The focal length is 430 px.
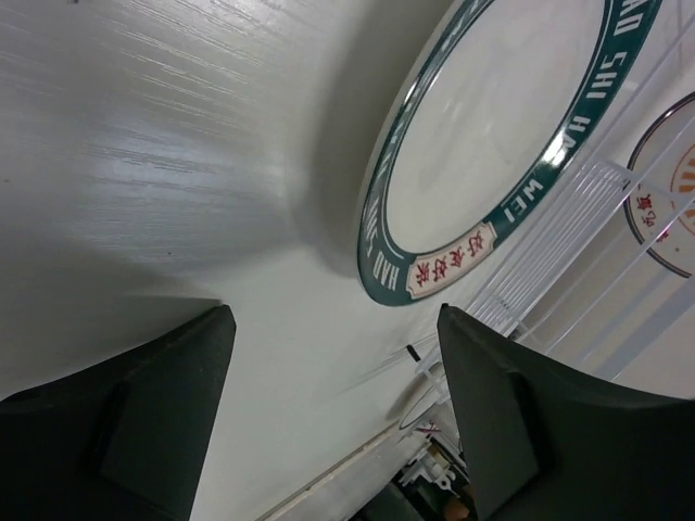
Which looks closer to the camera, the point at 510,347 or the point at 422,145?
the point at 510,347

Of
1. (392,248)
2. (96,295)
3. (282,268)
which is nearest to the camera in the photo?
(96,295)

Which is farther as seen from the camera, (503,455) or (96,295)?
(96,295)

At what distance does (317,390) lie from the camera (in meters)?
0.28

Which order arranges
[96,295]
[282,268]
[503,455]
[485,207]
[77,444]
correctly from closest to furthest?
1. [77,444]
2. [503,455]
3. [96,295]
4. [282,268]
5. [485,207]

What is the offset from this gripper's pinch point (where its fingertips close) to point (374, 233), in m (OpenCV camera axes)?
(0.015, -0.029, 0.012)

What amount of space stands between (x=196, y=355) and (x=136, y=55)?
2.84 inches

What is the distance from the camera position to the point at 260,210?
127 mm

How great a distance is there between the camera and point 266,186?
12.3 cm

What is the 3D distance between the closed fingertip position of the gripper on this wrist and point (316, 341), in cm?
7.8

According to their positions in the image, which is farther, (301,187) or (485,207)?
(485,207)

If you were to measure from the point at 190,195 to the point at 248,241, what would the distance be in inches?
1.11

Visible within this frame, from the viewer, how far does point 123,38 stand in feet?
0.25

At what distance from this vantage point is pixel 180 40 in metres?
0.08

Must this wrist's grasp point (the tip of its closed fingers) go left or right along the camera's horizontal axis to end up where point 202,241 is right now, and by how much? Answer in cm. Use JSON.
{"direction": "left", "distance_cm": 3.6}

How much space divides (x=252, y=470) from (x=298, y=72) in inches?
11.15

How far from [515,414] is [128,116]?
96 millimetres

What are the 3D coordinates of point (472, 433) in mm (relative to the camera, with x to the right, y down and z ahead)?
(30, 43, 106)

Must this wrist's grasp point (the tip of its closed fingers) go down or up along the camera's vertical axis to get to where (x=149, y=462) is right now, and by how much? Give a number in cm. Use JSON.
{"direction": "down", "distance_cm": 2.3}

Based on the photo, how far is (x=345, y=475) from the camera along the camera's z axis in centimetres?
58.4

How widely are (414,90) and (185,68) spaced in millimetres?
60

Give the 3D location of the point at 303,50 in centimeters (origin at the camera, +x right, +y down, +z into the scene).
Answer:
(-1.2, -5.1, 10.3)

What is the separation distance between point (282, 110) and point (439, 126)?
0.07 metres

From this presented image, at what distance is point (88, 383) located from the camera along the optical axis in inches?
3.09

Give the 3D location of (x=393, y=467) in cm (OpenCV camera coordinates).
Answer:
(10.8, 53.1, 108.9)

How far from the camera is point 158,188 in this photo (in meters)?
0.10

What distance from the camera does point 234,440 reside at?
0.24 m
